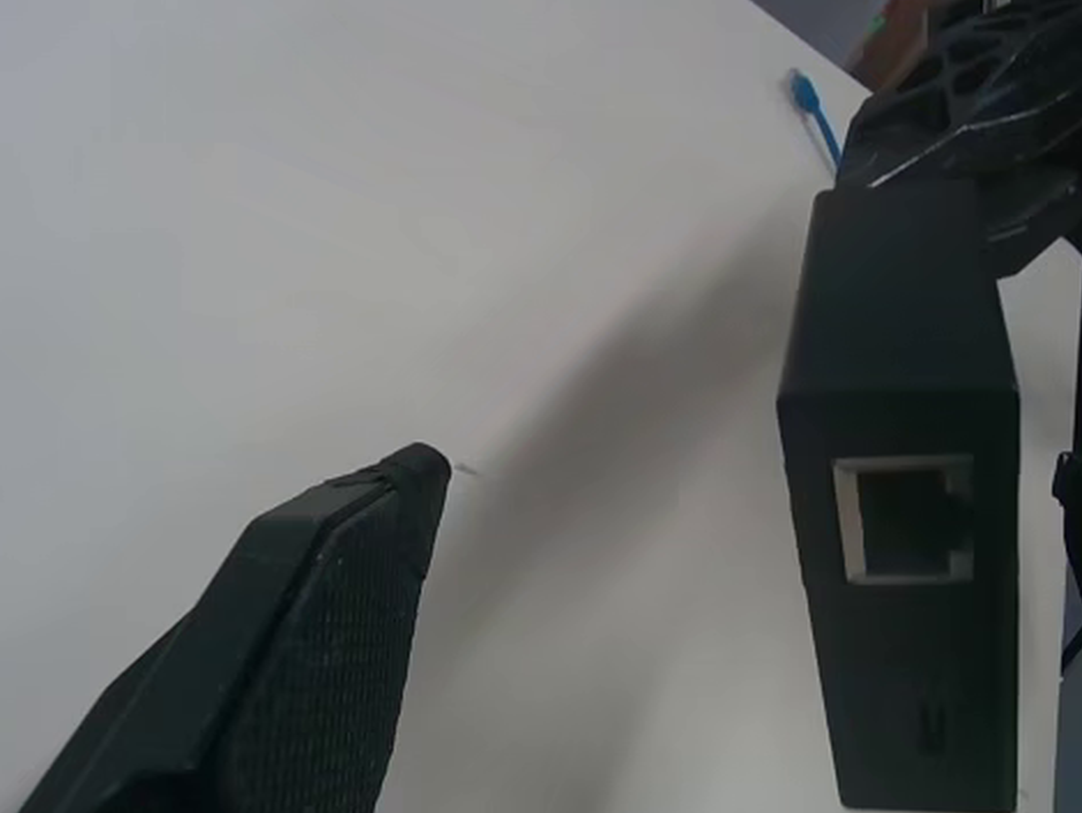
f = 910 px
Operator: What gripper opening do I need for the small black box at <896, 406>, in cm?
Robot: About 1.8 centimeters
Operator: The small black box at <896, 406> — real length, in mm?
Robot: About 65 millimeters
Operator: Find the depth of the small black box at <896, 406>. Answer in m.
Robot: About 0.072 meters
